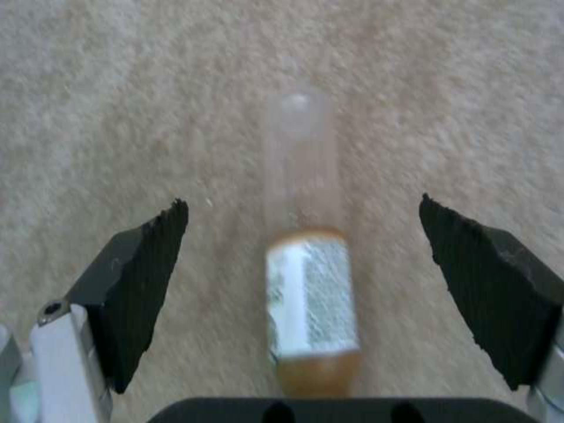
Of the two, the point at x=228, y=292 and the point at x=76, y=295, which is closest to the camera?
the point at x=76, y=295

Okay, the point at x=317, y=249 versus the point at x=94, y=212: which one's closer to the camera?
the point at x=317, y=249

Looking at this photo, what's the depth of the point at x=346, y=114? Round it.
24 centimetres

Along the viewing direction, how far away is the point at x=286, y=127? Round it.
24 centimetres

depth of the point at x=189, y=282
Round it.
21 centimetres

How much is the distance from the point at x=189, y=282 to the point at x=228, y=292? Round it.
3 centimetres

